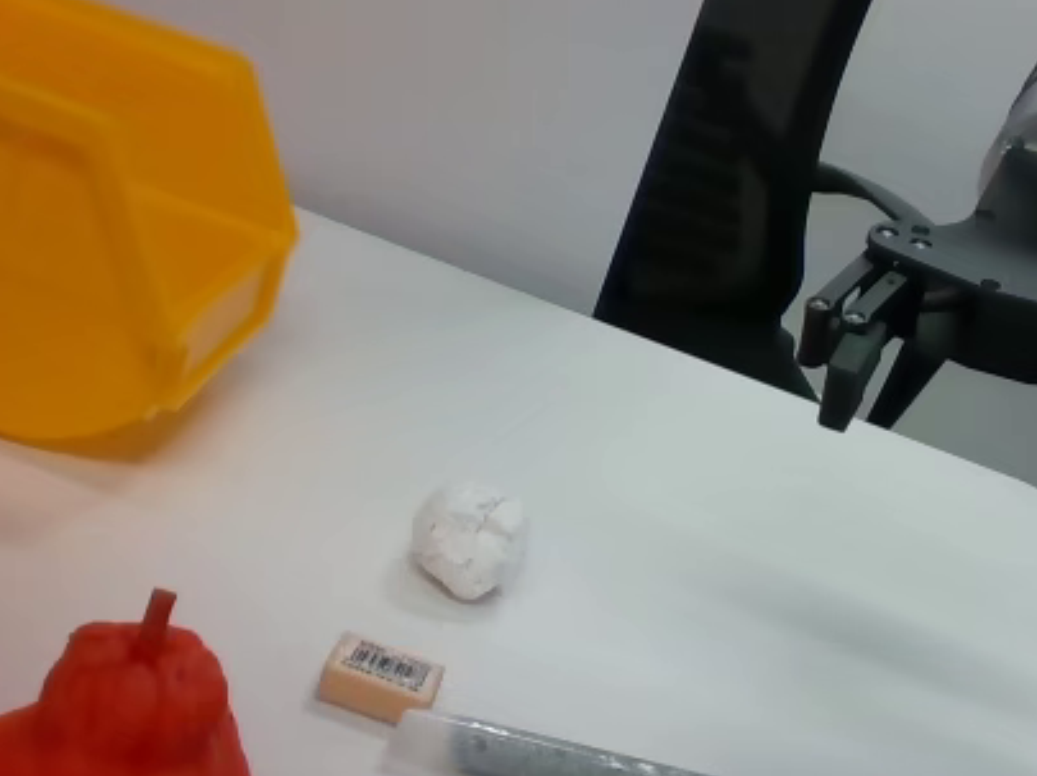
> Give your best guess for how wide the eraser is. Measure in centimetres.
~2.2cm
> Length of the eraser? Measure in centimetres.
~3.3cm
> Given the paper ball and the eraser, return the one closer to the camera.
the eraser
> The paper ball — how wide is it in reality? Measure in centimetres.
~3.9cm
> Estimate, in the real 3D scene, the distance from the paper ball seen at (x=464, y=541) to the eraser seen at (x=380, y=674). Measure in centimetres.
~7.9cm
